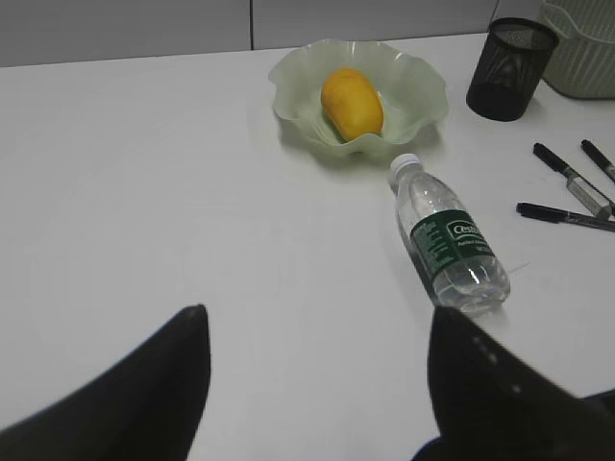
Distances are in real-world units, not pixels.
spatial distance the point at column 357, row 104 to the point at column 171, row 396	47.8 cm.
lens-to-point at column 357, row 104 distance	53.6 cm.
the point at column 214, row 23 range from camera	66.3 cm.
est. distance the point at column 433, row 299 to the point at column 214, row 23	48.3 cm.
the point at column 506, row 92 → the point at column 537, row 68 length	4.2 cm.
